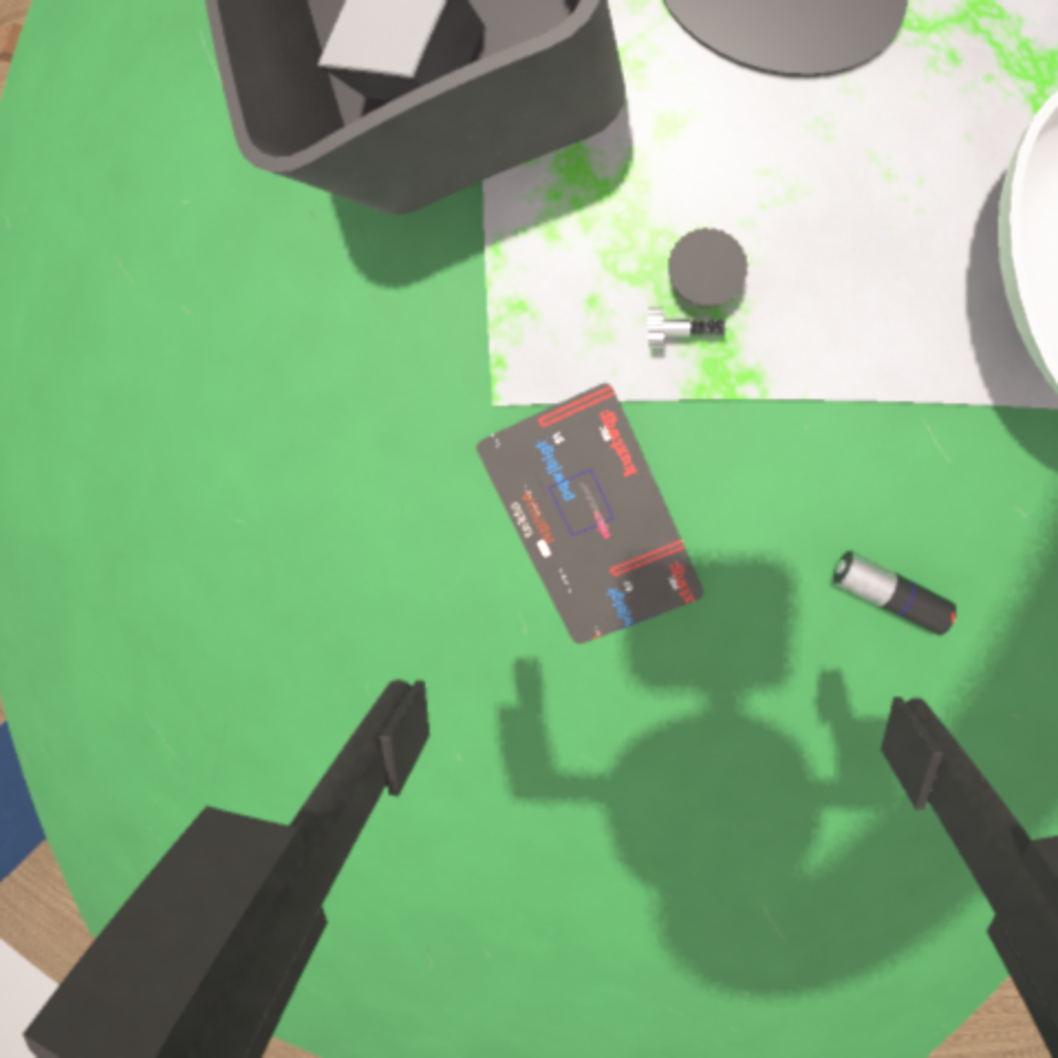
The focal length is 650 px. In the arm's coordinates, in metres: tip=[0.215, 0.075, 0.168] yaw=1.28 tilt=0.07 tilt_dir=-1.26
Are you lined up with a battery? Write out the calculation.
Battery: pixel (893, 594)
Where the gripper would land: (668, 562)
Error right in the image ≈ 0.082 m
Error up in the image ≈ -0.003 m
Image right, in the arm's axes = (cos(yaw), sin(yaw)) = (cos(1.28), sin(1.28)) = (0.287, 0.958)
Image up, in the arm's axes = (-sin(yaw), cos(yaw)) = (-0.958, 0.287)
Move = error right × image right + error up × image up = 0.082 × (0.287, 0.958) + (-0.003) × (-0.958, 0.287) = (0.026, 0.078) m
Target = tip + move = (0.215, 0.075) + (0.026, 0.078) = (0.241, 0.153) m
Length of the move = √(0.026² + 0.078²) = 0.082 m
Lined up (within 0.02 m)? 0.082 ≥ 0.02, so no
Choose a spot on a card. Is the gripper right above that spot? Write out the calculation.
Card: pixel (591, 514)
Where the gripper would land: (668, 562)
Error right in the image ≈ -0.028 m
Error up in the image ≈ 0.017 m
Image right, in the arm's axes = (cos(yaw), sin(yaw)) = (cos(1.28), sin(1.28)) = (0.287, 0.958)
Image up, in the arm's axes = (-sin(yaw), cos(yaw)) = (-0.958, 0.287)
Move = error right × image right + error up × image up = -0.028 × (0.287, 0.958) + 0.017 × (-0.958, 0.287) = (-0.024, -0.022) m
Target = tip + move = (0.215, 0.075) + (-0.024, -0.022) = (0.191, 0.053) m
Length of the move = √((-0.024)² + (-0.022)²) = 0.033 m
Lined up (within 0.02 m)? 0.033 ≥ 0.02, so no
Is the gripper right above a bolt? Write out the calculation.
Bolt: pixel (677, 327)
Where the gripper would land: (668, 562)
Error right in the image ≈ -0.002 m
Error up in the image ≈ 0.083 m
Image right, in the arm's axes = (cos(yaw), sin(yaw)) = (cos(1.28), sin(1.28)) = (0.287, 0.958)
Image up, in the arm's axes = (-sin(yaw), cos(yaw)) = (-0.958, 0.287)
Move = error right × image right + error up × image up = -0.002 × (0.287, 0.958) + 0.083 × (-0.958, 0.287) = (-0.080, 0.022) m
Target = tip + move = (0.215, 0.075) + (-0.080, 0.022) = (0.135, 0.097) m
Length of the move = √((-0.080)² + 0.022²) = 0.083 m
Lined up (within 0.02 m)? 0.083 ≥ 0.02, so no
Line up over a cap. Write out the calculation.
Cap: pixel (708, 267)
Where the gripper would land: (668, 562)
Error right in the image ≈ 0.007 m
Error up in the image ≈ 0.102 m
Image right, in the arm's axes = (cos(yaw), sin(yaw)) = (cos(1.28), sin(1.28)) = (0.287, 0.958)
Image up, in the arm's axes = (-sin(yaw), cos(yaw)) = (-0.958, 0.287)
Move = error right × image right + error up × image up = 0.007 × (0.287, 0.958) + 0.102 × (-0.958, 0.287) = (-0.096, 0.036) m
Target = tip + move = (0.215, 0.075) + (-0.096, 0.036) = (0.119, 0.111) m
Length of the move = √((-0.096)² + 0.036²) = 0.103 m
Lined up before the move (within 0.02 m)? 0.103 ≥ 0.02, so no
